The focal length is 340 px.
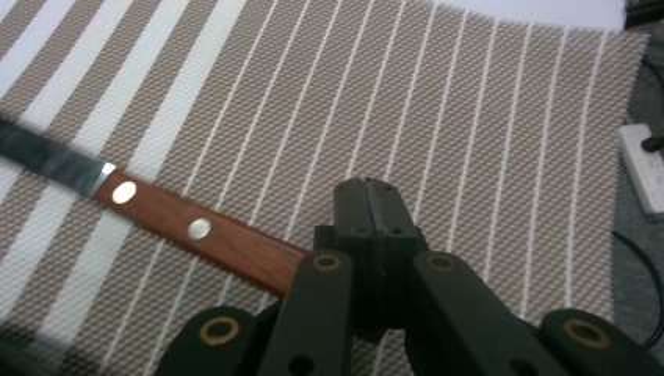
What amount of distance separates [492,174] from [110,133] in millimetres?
137

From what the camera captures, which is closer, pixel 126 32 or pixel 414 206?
pixel 414 206

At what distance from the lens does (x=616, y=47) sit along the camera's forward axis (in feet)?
0.442

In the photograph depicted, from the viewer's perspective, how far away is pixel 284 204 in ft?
0.377

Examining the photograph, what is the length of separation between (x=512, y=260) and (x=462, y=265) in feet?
0.173

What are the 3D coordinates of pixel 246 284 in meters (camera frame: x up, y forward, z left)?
(-0.030, 0.107, 0.027)

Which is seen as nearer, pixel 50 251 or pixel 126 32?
pixel 50 251

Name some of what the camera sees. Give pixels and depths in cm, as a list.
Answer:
- striped mat (470, 118): 12.6 cm
- knife (155, 212): 10.4 cm

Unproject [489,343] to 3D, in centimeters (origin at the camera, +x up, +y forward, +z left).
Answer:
(-2.3, 5.0, -2.3)

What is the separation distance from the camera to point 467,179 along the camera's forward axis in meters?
0.118

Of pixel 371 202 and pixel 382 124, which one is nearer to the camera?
pixel 371 202

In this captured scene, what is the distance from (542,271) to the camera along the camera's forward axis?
0.357ft

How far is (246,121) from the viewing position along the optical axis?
12.5 centimetres

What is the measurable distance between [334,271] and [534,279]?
78 millimetres

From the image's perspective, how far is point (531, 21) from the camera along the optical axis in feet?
0.456

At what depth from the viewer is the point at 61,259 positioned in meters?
0.109

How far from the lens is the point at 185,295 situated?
4.18 inches

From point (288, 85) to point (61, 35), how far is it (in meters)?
0.096
